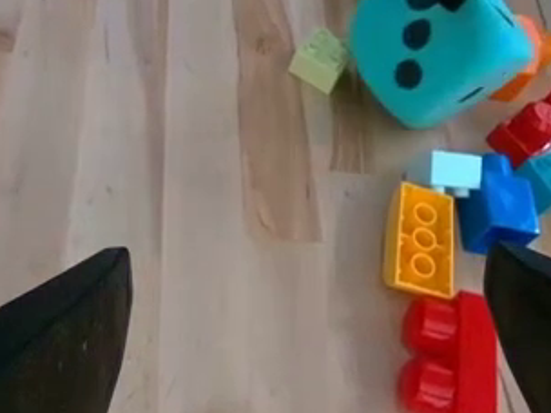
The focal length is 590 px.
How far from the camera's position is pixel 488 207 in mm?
328

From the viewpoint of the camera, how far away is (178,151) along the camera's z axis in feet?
1.09

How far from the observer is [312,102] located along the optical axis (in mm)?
379

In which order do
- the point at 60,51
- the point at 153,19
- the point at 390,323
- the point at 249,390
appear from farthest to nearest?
the point at 153,19 > the point at 60,51 > the point at 390,323 > the point at 249,390

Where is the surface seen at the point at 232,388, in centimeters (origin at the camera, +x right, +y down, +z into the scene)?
(-1.9, 8.3, 27.3)

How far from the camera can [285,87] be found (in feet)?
1.24

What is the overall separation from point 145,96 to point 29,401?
292 mm

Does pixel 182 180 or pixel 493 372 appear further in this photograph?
pixel 182 180

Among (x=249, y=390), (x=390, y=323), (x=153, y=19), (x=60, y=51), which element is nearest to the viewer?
(x=249, y=390)

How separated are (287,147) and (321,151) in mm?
22

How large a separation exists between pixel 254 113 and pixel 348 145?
0.06 metres

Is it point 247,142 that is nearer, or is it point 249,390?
point 249,390

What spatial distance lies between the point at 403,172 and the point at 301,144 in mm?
66

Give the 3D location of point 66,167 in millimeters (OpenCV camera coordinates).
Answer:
(-110, -21, 309)

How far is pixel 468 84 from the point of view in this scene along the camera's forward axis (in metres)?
0.33

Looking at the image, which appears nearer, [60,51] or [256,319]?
[256,319]

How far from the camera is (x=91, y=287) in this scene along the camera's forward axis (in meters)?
0.09

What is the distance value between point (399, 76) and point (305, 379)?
0.18 meters

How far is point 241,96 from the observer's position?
365 mm

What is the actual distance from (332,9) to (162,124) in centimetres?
17.3

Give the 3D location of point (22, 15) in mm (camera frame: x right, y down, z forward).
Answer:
(-155, -117, 355)

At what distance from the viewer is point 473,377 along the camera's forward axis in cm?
27.7

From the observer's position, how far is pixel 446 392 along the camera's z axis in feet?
0.90
